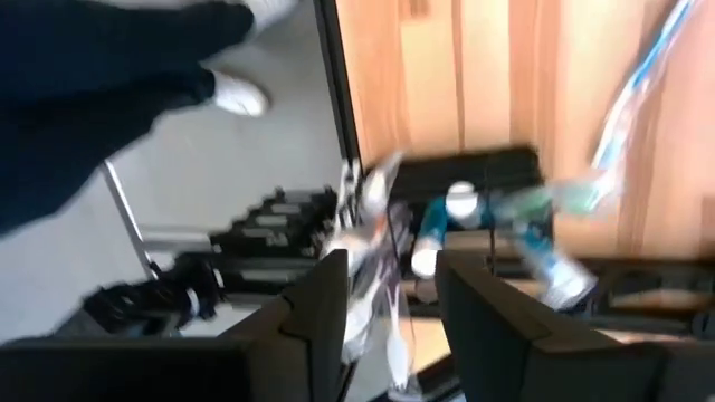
Prompt: What's the z-distance of the toothbrushing station at (508, 168) from the camera? I need it in millimeters.
Response: 320 mm

Prompt: What's the z-distance of the spot at (661, 127) from the camera? I need it in millimeters.
Response: 286 mm

Prompt: What's the z-distance of the spot at (275, 252) from the camera? I need it in millimeters.
Response: 450 mm

Prompt: What's the z-distance of the spot at (391, 193) from the camera? I need it in millimeters.
Response: 355 mm

Prompt: What's the z-distance of the spot at (397, 247) from the camera? I need it in millimeters.
Response: 288 mm

Prompt: What's the z-distance of the spot at (237, 180) from the camera? I need it in millimeters.
Response: 1505 mm

Prompt: Estimate the distance between the camera and the spot at (313, 166). I need it in millimeters.
Response: 1376 mm

Prompt: In this picture, how far from the camera is the spot at (397, 374)? I need it in millimeters.
Response: 217 mm

